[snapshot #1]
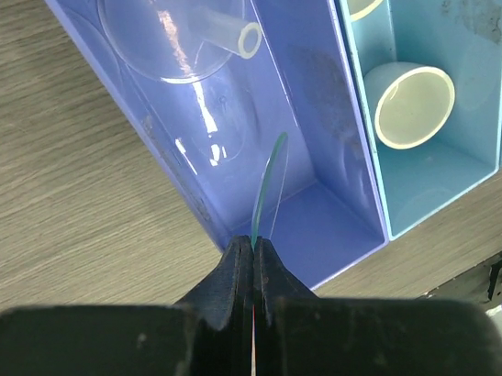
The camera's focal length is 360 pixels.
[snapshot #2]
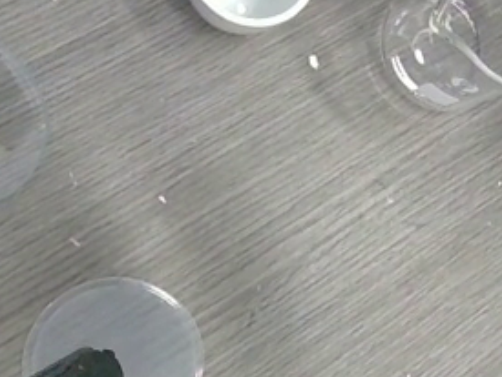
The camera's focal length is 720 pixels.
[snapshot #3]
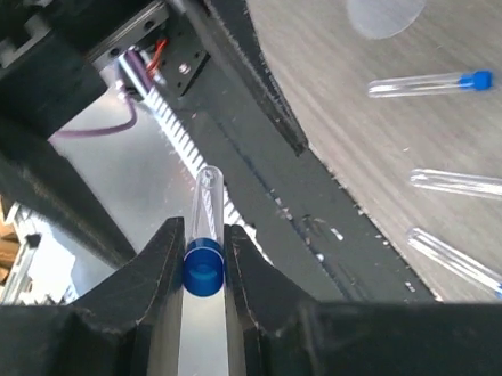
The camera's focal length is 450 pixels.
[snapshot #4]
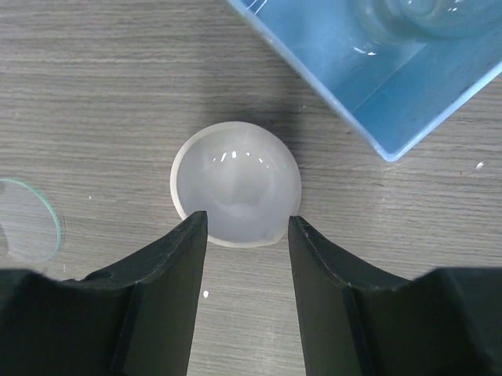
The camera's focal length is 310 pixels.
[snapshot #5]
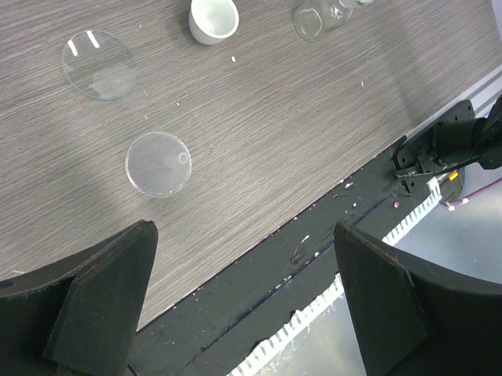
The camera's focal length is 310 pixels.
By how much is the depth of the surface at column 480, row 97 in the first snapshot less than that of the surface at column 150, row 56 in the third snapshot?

358 mm

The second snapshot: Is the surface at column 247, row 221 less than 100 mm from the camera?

no

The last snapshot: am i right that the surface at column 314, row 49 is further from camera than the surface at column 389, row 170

no

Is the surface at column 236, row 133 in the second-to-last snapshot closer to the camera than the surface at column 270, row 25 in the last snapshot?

yes

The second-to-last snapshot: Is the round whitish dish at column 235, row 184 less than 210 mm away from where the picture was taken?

yes

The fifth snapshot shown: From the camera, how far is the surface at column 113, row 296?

101 mm

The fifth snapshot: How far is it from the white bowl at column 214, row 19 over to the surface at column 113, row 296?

286 mm

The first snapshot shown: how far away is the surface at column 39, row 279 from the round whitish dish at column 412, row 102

226 mm

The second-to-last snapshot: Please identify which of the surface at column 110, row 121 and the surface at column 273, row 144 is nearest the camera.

the surface at column 273, row 144

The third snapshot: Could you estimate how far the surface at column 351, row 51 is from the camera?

368 mm

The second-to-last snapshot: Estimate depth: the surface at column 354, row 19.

140 mm

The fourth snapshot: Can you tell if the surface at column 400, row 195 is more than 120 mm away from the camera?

yes

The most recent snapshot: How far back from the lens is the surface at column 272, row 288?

360 mm

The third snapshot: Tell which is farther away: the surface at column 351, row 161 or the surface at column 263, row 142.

the surface at column 263, row 142

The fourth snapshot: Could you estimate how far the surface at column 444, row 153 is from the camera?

153 mm

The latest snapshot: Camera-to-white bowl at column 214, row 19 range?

301 mm

